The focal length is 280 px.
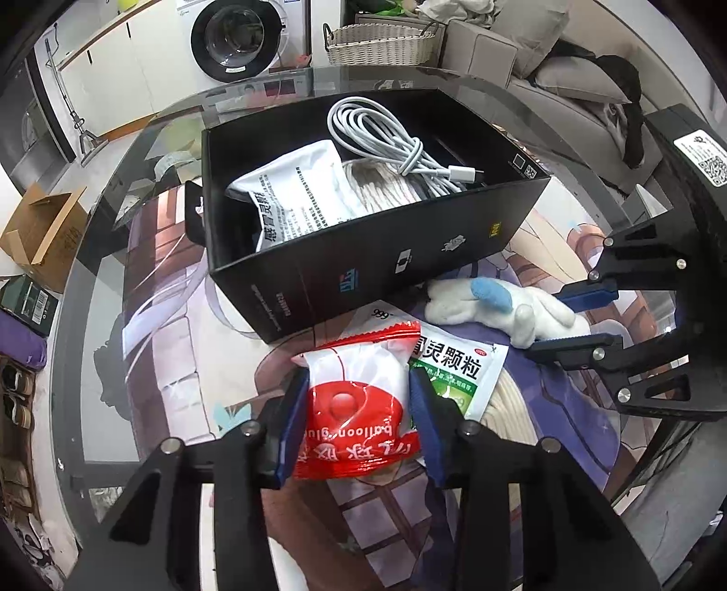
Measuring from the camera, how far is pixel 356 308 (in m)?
0.156

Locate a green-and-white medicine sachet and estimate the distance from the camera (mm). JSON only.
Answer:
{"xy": [459, 368], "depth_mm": 126}

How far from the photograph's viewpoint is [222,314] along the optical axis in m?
0.155

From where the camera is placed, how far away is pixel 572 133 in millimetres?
822

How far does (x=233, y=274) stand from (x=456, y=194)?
0.091m

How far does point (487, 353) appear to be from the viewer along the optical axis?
130 millimetres

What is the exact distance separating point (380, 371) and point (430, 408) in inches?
1.17

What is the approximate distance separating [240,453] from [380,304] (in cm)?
11.3

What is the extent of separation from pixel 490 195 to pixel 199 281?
0.179 meters

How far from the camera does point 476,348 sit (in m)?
0.132

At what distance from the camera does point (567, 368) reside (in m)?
0.122

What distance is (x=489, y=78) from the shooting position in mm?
756

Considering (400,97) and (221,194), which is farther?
(400,97)

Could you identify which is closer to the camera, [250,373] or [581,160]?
[250,373]

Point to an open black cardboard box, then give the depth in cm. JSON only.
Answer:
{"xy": [386, 254], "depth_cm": 12.1}

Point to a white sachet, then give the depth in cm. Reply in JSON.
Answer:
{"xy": [296, 190], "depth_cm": 13.8}

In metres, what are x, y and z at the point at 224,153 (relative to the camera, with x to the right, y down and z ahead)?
(-0.084, -0.091, 0.139)

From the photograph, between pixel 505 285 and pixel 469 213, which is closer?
pixel 469 213

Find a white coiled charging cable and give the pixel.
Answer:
(391,140)

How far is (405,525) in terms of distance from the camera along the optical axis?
4.24 inches

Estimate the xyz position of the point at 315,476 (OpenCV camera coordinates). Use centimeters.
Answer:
(-2.0, 7.4, 10.1)
